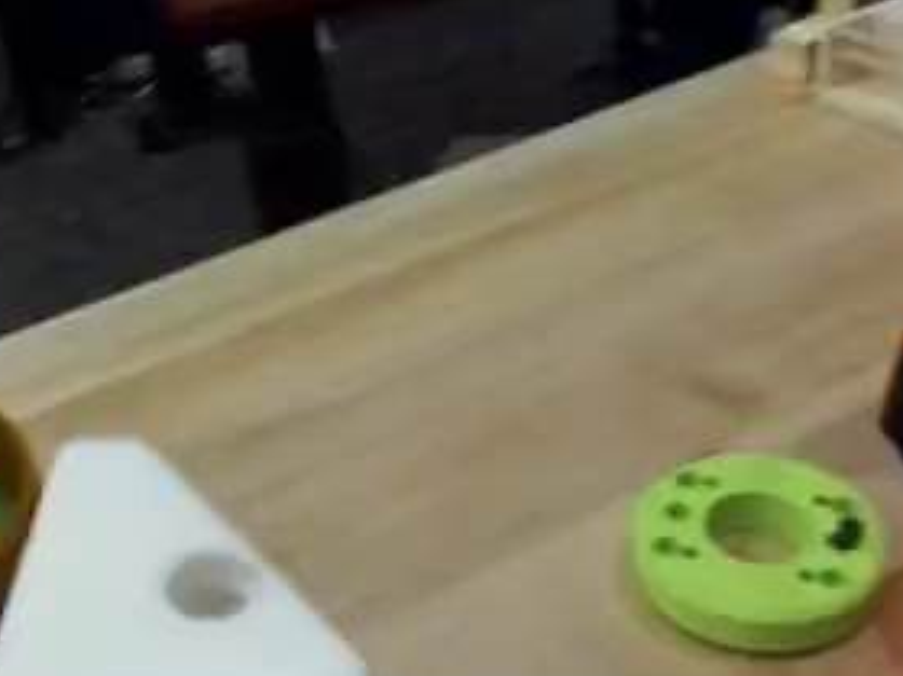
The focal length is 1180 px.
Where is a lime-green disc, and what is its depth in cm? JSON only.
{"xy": [758, 535], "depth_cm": 45.3}
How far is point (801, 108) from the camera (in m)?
0.773
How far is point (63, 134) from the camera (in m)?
3.398
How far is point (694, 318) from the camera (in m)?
0.590
